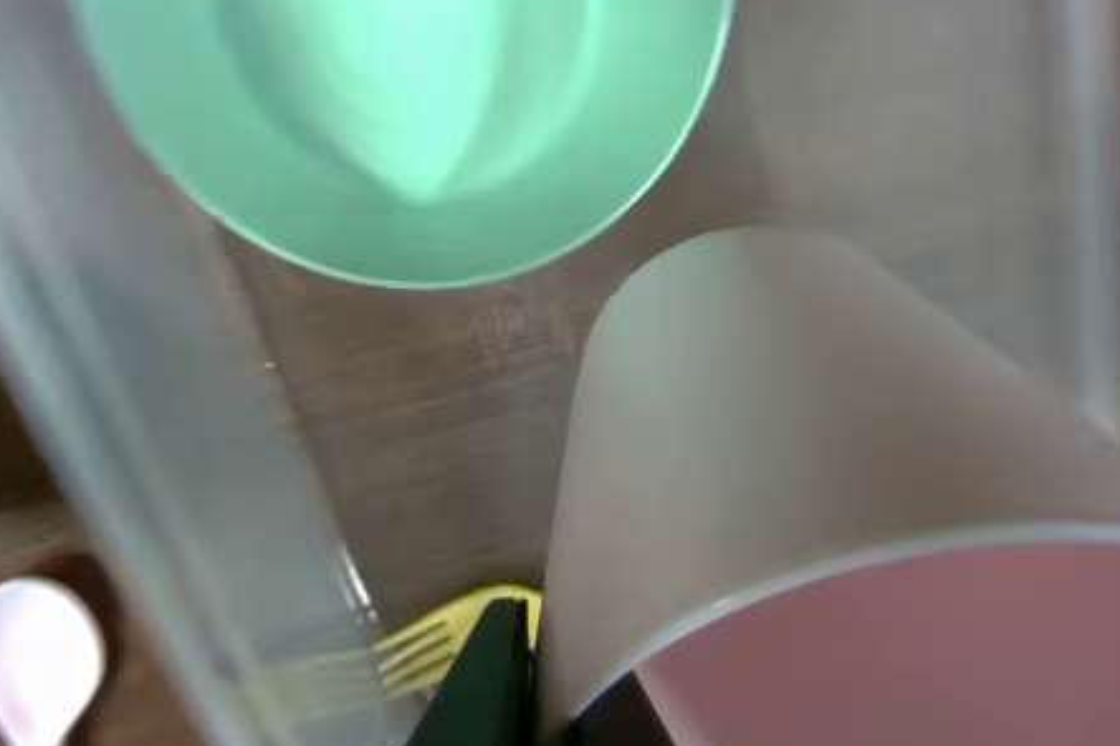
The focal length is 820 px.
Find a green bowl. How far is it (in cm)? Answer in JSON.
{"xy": [410, 64], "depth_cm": 19.4}
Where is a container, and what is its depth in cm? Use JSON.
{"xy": [299, 423], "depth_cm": 22.7}
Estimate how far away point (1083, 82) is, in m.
0.250
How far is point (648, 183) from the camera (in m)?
0.164
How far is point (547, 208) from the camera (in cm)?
18.0
